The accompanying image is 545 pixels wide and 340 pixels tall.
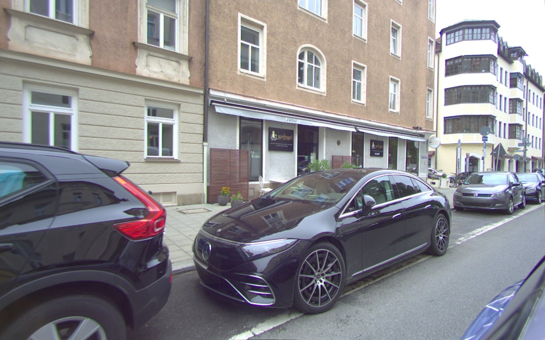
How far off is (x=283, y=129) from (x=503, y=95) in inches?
1451

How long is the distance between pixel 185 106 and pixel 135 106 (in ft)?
5.00

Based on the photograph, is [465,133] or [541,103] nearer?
[465,133]

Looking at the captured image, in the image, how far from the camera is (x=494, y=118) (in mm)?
31019

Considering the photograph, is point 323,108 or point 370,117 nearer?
point 323,108

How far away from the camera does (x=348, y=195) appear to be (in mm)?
5934

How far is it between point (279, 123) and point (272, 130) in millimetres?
465

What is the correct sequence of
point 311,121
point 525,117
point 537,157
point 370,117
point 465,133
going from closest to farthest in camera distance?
point 311,121 < point 370,117 < point 465,133 < point 525,117 < point 537,157

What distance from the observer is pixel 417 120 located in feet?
63.8

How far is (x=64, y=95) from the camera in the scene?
742cm

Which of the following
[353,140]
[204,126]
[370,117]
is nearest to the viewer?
[204,126]

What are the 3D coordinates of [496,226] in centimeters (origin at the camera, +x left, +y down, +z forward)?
(-583, 148, 721)

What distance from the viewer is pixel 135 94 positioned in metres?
8.30

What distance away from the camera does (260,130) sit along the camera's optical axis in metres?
11.5

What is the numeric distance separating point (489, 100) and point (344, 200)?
112 ft

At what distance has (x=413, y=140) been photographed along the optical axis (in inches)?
805

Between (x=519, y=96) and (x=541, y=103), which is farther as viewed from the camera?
(x=541, y=103)

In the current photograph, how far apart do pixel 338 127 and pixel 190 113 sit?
7321mm

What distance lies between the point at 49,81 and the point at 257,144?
690cm

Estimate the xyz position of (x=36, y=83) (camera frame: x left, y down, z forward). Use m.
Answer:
(5.79, -2.00, 7.02)

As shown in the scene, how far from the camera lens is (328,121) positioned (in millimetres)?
13267

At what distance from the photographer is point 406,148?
855 inches

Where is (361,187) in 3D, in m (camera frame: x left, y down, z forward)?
(-1.25, 0.27, 3.79)
